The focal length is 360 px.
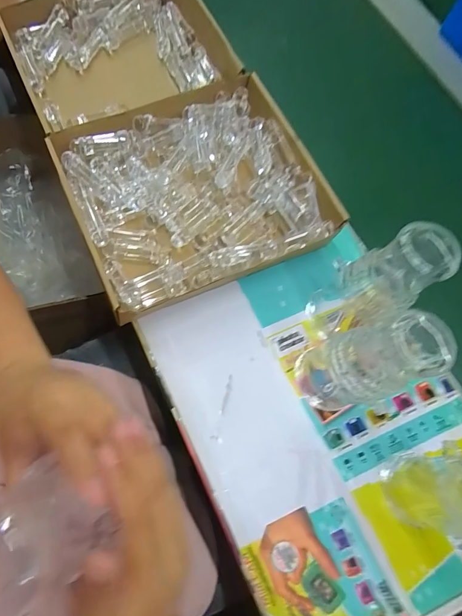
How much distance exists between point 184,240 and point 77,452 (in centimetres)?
34.4

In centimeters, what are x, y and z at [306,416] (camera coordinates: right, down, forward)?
(8.2, 13.5, 45.2)

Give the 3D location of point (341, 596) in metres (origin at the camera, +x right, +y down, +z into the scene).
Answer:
(0.108, 0.307, 0.386)

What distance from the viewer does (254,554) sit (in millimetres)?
383

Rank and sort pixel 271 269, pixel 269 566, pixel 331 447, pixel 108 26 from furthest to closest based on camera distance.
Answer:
pixel 108 26, pixel 271 269, pixel 331 447, pixel 269 566

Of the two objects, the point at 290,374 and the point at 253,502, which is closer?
the point at 253,502

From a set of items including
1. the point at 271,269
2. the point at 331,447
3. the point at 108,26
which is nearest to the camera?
the point at 331,447

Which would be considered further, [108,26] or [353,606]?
[108,26]

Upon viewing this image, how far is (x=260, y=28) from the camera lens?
884 mm

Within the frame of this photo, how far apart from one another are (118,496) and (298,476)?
29.6 cm

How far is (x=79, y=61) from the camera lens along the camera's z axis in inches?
22.02

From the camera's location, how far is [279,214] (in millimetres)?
528

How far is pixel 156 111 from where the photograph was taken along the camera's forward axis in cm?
52.6

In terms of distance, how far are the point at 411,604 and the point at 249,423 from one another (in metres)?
0.241

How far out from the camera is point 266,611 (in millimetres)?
365

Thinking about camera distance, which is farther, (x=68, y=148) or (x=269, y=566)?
(x=68, y=148)

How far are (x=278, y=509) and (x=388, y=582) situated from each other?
0.435 ft

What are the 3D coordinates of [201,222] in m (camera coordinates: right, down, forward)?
(-0.051, -0.114, 0.502)

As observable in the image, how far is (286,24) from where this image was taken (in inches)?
34.19

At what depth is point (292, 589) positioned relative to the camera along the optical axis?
381mm

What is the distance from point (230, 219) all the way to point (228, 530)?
1.276ft

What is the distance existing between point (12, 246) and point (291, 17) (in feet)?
2.506

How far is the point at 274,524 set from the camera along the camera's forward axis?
0.399 metres
